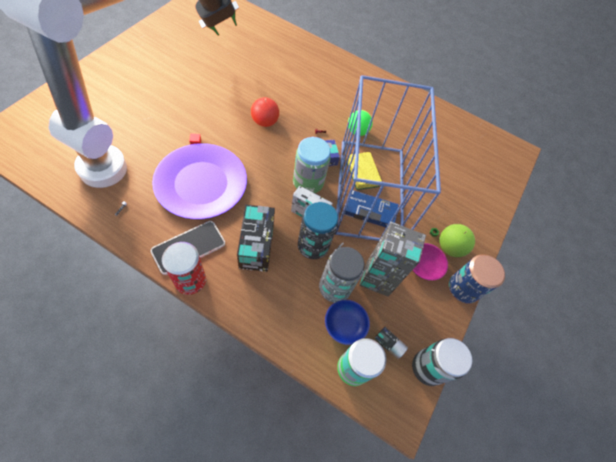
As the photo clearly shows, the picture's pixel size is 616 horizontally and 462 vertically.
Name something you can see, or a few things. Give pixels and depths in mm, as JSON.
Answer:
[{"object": "can", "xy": [477, 279], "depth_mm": 779}, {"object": "jar", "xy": [442, 362], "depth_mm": 675}]

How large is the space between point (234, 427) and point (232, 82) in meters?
1.214

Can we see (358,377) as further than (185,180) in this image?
No

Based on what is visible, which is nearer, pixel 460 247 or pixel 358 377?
pixel 358 377

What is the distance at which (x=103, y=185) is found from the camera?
0.898 metres

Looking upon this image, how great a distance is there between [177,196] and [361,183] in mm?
446

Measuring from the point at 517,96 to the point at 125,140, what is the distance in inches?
97.19

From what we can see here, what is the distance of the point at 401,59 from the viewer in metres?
2.565

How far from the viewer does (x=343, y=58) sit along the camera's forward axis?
122.0 cm

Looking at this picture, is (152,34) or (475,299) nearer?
(475,299)

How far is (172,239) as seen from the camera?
2.811ft

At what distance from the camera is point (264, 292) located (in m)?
0.831

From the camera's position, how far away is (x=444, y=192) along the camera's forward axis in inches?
39.83

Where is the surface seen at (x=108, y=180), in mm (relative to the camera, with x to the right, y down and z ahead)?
(-459, -116, 893)

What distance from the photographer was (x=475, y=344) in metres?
1.701

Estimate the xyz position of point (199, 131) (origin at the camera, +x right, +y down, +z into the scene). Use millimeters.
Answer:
(-285, -263, 1019)

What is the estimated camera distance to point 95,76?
107.0 centimetres

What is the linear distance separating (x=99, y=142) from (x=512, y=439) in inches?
69.34
